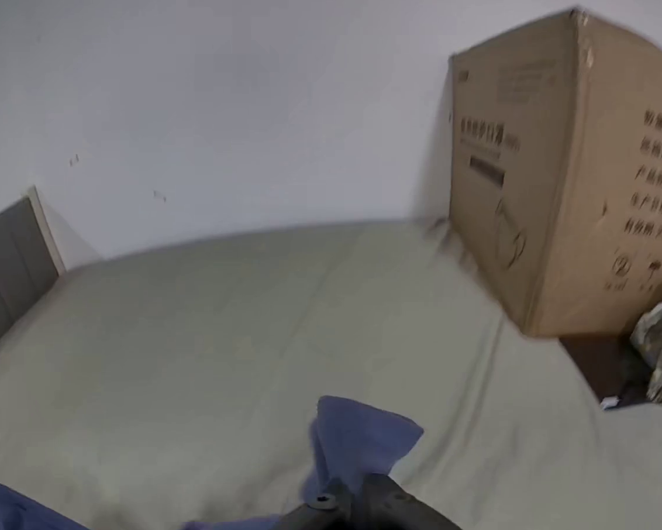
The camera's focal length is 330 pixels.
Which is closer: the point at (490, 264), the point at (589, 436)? The point at (589, 436) is closer.
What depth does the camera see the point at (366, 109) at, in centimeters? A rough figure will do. The depth is 90 centimetres.
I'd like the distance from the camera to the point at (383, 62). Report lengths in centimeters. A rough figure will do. About 83 centimetres.
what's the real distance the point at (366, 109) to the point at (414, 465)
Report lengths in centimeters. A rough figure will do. Around 89 centimetres.
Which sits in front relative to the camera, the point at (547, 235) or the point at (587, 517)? The point at (587, 517), by the look of it.
